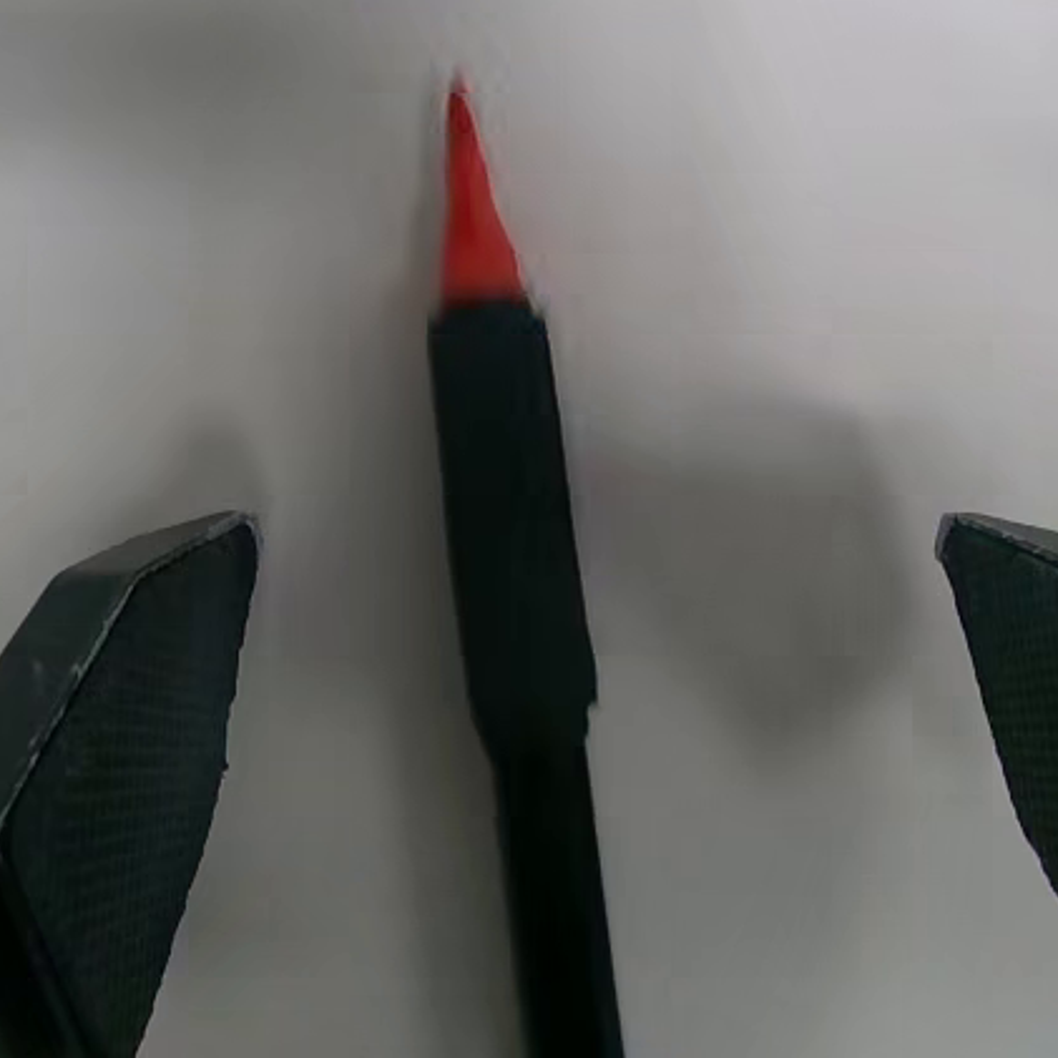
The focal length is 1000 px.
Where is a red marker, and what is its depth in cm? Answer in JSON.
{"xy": [511, 483], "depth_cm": 10.6}
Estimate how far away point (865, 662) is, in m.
0.106
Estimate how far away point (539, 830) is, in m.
0.099
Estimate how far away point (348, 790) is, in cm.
9.7
